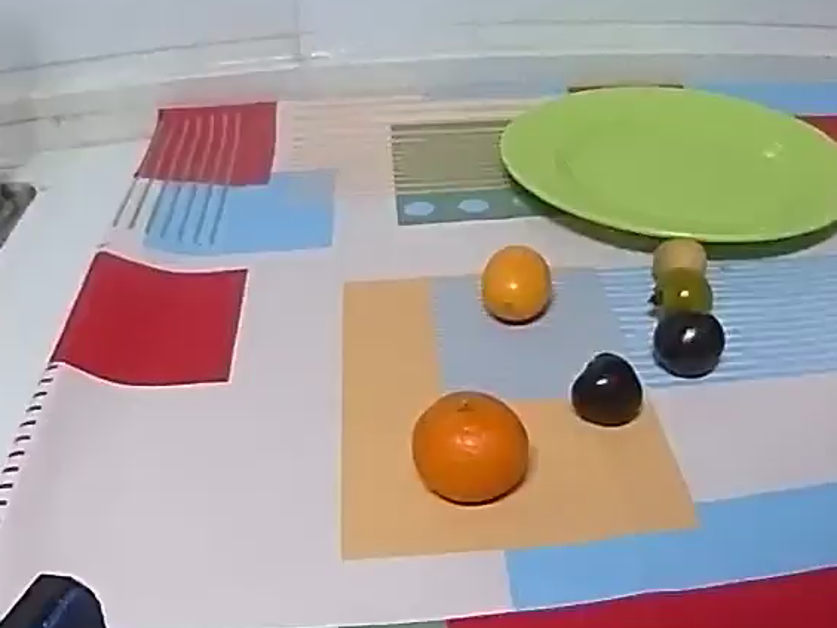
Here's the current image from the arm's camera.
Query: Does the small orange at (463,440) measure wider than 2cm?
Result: yep
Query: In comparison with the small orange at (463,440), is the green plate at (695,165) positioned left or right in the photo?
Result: right
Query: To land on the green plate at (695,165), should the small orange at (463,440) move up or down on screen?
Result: up
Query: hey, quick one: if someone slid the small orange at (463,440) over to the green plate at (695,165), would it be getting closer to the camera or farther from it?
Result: farther
